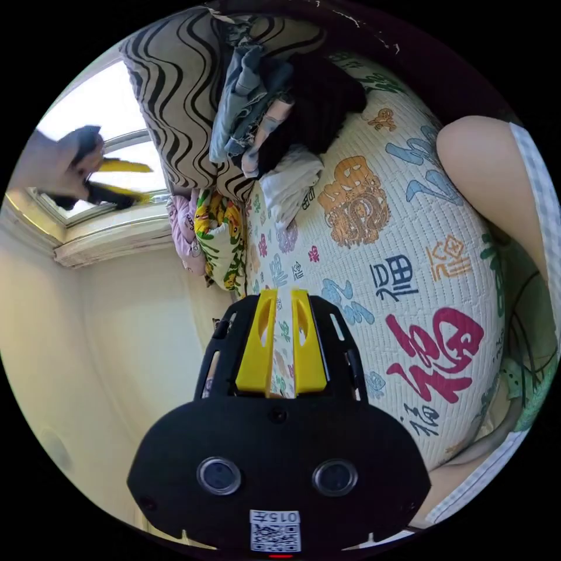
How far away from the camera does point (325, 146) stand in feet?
1.278
